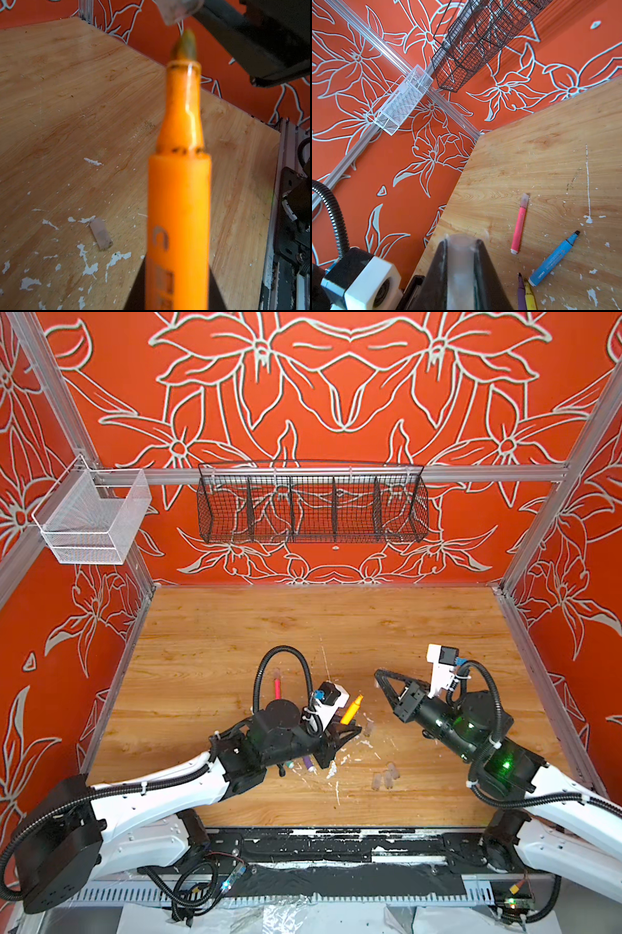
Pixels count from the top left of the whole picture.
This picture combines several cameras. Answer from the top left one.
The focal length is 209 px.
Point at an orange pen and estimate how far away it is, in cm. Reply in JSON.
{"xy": [178, 187], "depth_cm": 5.0}
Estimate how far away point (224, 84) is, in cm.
65.0
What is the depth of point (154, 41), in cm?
68.1
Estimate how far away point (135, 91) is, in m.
0.494
